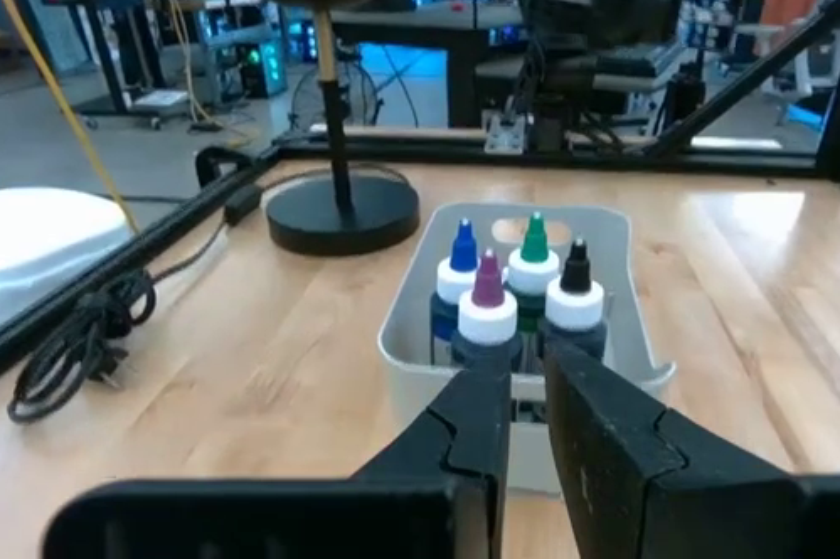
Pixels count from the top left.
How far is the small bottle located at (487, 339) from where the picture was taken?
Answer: Roughly 25.3 cm from the viewpoint.
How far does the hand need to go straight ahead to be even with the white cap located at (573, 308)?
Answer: That'd be 14.0 cm.
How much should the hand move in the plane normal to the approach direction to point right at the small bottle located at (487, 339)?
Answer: It's 0.3 cm to the left and 6.5 cm down in the gripper's frame.
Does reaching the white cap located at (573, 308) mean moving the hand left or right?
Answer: Right!
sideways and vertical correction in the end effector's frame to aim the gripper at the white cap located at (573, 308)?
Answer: The in-plane displacement from the gripper axis to the white cap located at (573, 308) amounts to 3.8 cm to the right and 5.5 cm down.
